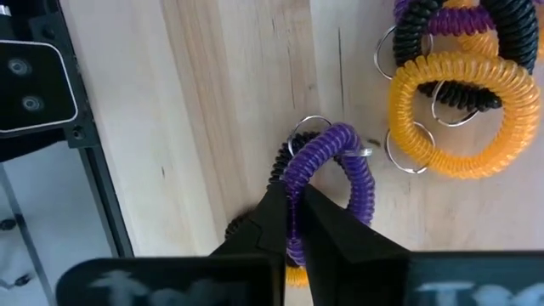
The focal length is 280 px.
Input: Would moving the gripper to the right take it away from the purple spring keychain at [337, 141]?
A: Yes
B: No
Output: B
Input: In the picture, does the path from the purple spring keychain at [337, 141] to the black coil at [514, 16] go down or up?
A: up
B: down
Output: A
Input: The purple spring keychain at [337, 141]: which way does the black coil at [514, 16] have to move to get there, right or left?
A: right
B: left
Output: B
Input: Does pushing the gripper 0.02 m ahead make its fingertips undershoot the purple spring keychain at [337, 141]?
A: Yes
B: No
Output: B
